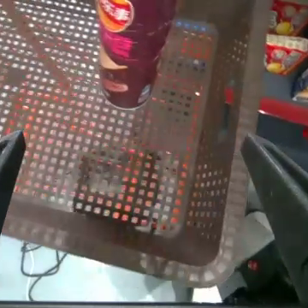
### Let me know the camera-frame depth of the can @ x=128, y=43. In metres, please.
0.217 m.

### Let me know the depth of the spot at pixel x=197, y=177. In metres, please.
0.329 m.

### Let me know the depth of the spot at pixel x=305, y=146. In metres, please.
1.149 m.

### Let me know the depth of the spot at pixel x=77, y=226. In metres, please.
0.268 m.

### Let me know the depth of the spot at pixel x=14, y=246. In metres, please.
0.924 m.

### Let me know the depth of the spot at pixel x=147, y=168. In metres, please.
0.331 m.

